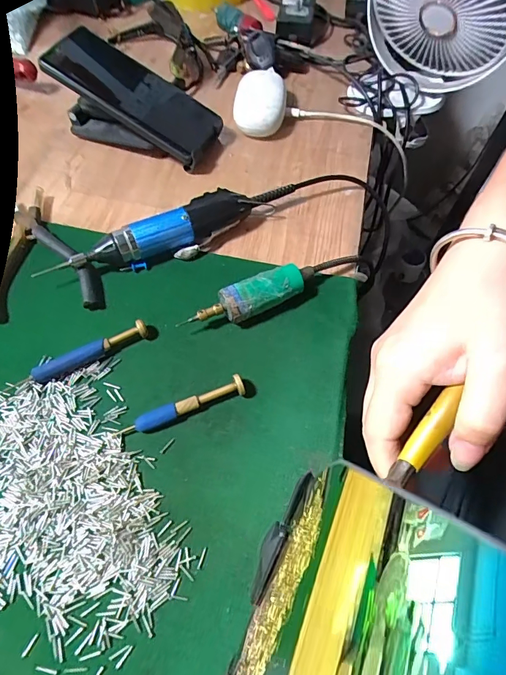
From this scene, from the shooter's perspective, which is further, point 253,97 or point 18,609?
point 253,97

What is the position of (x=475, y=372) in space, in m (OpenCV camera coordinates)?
(0.094, 0.015, 0.174)

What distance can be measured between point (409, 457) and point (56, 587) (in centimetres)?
21.3

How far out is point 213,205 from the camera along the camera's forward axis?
36.0 centimetres

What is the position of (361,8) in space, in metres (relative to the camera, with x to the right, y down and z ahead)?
(0.149, -0.452, 0.565)

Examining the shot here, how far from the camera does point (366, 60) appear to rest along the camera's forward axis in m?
0.502

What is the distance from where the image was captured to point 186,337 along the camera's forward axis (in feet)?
1.072

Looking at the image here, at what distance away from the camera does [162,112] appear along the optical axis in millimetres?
412

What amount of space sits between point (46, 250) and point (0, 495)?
201mm

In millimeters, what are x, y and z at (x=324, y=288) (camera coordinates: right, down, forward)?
(61, -41, 349)

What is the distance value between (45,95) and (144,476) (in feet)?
1.567

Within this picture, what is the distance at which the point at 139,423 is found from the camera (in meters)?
0.282

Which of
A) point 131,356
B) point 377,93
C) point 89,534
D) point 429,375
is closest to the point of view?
point 429,375

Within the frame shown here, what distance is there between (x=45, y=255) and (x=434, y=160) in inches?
48.11

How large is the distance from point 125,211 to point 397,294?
1104mm

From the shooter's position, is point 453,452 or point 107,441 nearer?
point 453,452

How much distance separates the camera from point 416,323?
0.629ft

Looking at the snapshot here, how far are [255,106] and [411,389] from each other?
0.373 metres

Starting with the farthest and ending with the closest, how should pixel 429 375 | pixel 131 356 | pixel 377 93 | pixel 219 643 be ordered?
pixel 377 93, pixel 131 356, pixel 219 643, pixel 429 375

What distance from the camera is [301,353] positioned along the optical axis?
32.0cm

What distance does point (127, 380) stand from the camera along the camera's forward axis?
1.007ft

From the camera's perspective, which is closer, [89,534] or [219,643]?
[219,643]

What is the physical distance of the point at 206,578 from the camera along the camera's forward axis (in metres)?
0.243
